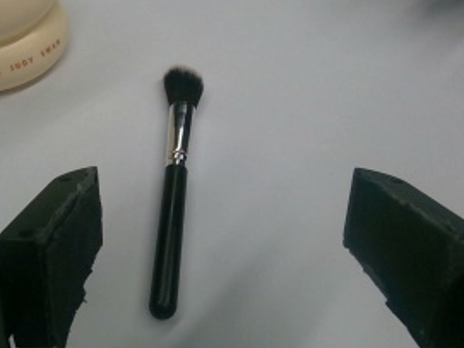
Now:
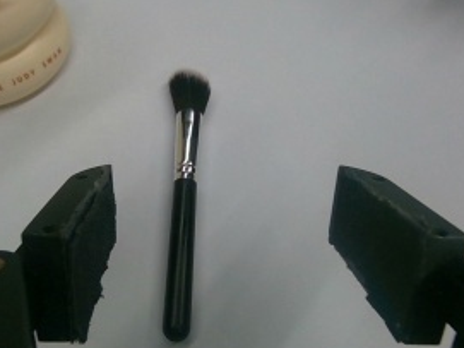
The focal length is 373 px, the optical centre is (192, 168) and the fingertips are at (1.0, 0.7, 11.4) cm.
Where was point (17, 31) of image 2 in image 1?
[19, 18]
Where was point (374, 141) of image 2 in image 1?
[365, 139]
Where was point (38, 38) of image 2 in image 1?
[38, 28]
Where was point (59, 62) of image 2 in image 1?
[57, 53]
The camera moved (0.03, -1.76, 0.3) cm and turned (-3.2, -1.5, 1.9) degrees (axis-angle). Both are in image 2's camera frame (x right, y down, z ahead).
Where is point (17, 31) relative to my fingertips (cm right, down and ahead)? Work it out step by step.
Same point in image 1: (19, 18)
Lens distortion: small
Without the rotation = (19, 18) rotated by (3.2, 1.5, -1.9) degrees = (22, 1)
Parallax in y = 1 − 31 = -30 px
Pixels from centre = 1 − 168 = -167 px
Depth = (focal length × move down − pixels from centre × move ahead) / parallax = (373 × (-1.76) − (-167) × 0.3) / (-30) = (-656.48 − (-50.1)) / (-30) = -606.38 / (-30) = 20.2 cm
Right of the camera = (x − centre x) × depth / focal length = (17 − 192) × 20.2 / 373 = -9.5 cm
Down from the camera = (y − centre y) × depth / focal length = (31 − 168) × 20.2 / 373 = -7.4 cm
Offset = (right, down, depth) − fingertips = (-9.5, -7.4, 20.2) − (1.0, 0.7, 11.4) = (-10.5, -8.1, 8.8) cm
Between the fingers? no
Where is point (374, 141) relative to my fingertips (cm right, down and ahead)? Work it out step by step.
Same point in image 1: (365, 139)
Lens distortion: small
Without the rotation = (365, 139) rotated by (3.2, 1.5, -1.9) degrees = (377, 111)
Parallax in y = 111 − 141 = -30 px
Pixels from centre = 111 − 168 = -57 px
Depth = (focal length × move down − pixels from centre × move ahead) / parallax = (373 × (-1.76) − (-57) × 0.3) / (-30) = (-656.48 − (-17.1)) / (-30) = -639.38 / (-30) = 21.3 cm
Right of the camera = (x − centre x) × depth / focal length = (374 − 192) × 21.3 / 373 = 10.4 cm
Down from the camera = (y − centre y) × depth / focal length = (141 − 168) × 21.3 / 373 = -1.5 cm
Offset = (right, down, depth) − fingertips = (10.4, -1.5, 21.3) − (1.0, 0.7, 11.4) = (9.4, -2.2, 9.9) cm
Between the fingers? no
